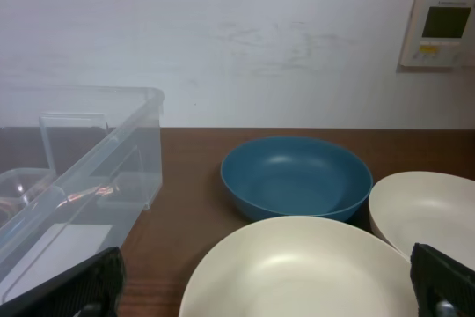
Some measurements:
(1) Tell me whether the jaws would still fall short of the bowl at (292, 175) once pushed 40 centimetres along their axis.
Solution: no
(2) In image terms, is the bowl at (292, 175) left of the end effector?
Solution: no
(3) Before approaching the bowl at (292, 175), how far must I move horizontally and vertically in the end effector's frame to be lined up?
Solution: 4.7 centimetres to the right, 14.2 centimetres down
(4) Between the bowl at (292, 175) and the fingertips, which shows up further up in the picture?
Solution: the bowl at (292, 175)
